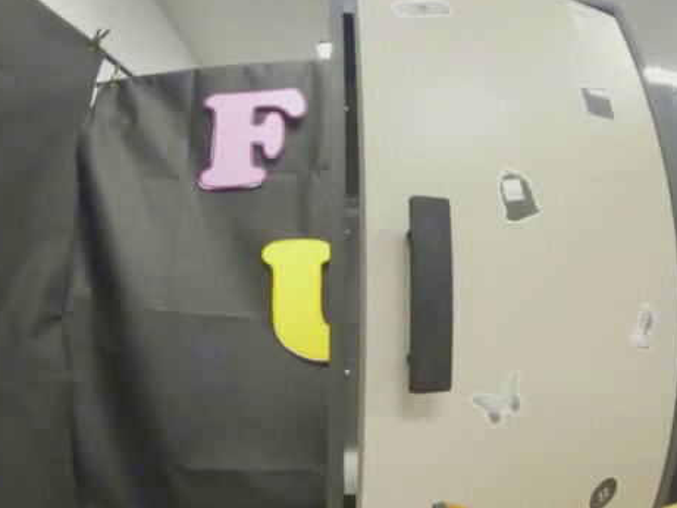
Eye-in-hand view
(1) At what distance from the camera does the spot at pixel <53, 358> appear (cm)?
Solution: 94.1 cm
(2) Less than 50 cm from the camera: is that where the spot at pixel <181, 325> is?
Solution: No
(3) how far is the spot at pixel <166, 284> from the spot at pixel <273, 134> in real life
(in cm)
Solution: 54.3 cm
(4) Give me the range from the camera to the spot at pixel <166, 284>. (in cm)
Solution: 108.3 cm
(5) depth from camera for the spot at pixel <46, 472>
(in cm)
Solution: 80.7 cm
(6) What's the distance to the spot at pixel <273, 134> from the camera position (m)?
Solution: 1.244 m
